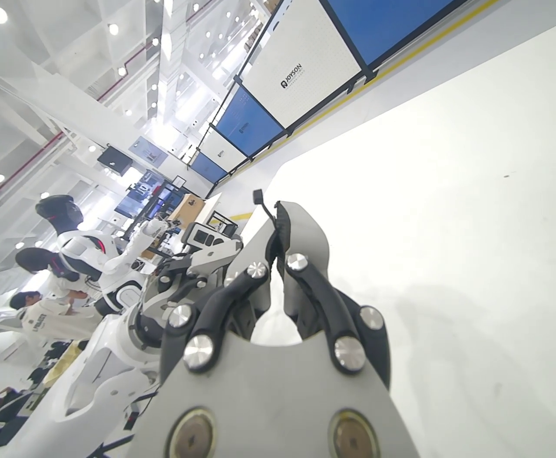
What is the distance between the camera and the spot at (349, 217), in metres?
0.316 metres
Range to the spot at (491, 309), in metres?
0.150 metres
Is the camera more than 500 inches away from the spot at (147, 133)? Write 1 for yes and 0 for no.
0
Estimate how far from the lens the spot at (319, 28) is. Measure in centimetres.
187.7 centimetres
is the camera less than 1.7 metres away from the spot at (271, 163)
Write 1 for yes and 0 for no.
0
